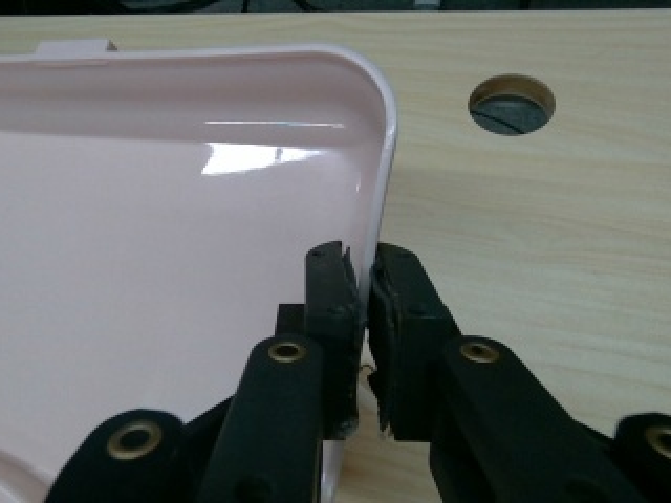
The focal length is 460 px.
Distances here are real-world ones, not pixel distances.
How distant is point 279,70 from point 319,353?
12.2cm

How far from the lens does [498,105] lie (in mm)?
295

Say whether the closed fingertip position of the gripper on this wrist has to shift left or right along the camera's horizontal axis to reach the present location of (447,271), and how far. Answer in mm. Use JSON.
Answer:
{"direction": "right", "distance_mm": 54}

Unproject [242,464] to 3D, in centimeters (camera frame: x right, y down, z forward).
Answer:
(-1.0, 2.4, 5.0)

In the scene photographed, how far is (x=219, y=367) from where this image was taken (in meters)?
0.163

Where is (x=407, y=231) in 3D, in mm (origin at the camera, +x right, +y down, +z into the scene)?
(40, -11, 255)

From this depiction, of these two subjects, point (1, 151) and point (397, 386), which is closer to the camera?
point (397, 386)

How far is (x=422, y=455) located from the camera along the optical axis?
0.205 meters

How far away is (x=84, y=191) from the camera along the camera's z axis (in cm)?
19.3

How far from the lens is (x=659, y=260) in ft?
0.739

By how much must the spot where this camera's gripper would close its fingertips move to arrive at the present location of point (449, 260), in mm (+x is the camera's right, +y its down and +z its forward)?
(56, -3, 131)

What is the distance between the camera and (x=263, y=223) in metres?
0.173

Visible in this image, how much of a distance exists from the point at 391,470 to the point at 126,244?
5.96 inches

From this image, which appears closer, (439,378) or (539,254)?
(439,378)

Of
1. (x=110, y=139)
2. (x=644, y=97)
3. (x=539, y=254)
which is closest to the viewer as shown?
(x=110, y=139)

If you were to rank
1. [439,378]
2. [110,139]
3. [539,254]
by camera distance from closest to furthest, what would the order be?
[439,378] → [110,139] → [539,254]

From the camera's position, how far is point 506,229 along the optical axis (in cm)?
24.6

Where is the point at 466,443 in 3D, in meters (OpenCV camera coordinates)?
(0.019, 0.027, 0.066)

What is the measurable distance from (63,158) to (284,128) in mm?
104

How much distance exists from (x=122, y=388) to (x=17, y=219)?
9.5 centimetres

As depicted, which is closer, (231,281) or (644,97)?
(231,281)

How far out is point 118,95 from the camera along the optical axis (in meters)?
0.188

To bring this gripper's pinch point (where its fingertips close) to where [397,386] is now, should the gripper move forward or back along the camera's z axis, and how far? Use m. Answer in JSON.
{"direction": "back", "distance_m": 0.035}

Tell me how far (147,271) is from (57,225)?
5.1 centimetres

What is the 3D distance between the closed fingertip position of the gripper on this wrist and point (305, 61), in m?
0.084

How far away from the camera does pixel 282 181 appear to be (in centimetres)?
17.7

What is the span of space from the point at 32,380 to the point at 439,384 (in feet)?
0.567
